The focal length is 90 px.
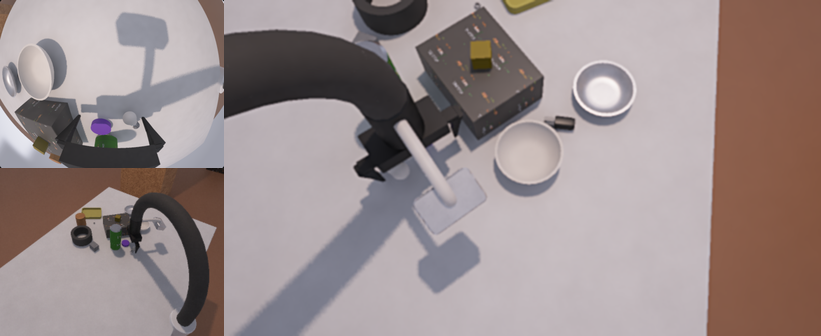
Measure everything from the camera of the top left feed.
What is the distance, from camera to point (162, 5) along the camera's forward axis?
77mm

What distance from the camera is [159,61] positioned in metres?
0.113

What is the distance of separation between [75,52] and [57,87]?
0.225 ft

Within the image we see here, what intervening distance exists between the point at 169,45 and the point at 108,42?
92 millimetres

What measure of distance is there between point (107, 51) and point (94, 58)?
0.065 feet

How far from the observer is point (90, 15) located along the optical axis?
0.089 meters

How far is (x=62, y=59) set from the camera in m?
0.111

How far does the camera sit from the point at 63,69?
0.118 m

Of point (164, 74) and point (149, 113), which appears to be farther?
point (149, 113)

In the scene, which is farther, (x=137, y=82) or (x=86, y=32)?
(x=137, y=82)

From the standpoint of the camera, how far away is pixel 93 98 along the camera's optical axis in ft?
0.446

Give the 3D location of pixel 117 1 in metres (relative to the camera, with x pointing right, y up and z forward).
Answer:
(0.007, 0.115, 0.080)

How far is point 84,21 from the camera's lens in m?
0.092

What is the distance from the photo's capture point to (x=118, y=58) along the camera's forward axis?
11.2cm

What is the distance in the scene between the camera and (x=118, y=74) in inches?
4.76

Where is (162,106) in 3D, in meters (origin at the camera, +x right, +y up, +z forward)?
(0.099, -0.045, 0.145)

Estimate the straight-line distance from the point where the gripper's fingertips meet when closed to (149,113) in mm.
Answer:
76

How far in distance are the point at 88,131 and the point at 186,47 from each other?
259 mm

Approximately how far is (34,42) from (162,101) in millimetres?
262

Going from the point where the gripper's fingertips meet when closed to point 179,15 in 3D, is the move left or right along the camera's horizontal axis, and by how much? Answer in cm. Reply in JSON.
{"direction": "right", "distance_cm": 11.5}

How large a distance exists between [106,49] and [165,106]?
0.152 m

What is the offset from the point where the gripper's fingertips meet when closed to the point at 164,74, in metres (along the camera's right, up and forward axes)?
(0.086, 0.074, -0.019)

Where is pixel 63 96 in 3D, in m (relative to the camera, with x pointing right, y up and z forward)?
(-0.087, -0.023, 0.136)

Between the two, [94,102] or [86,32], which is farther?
[94,102]
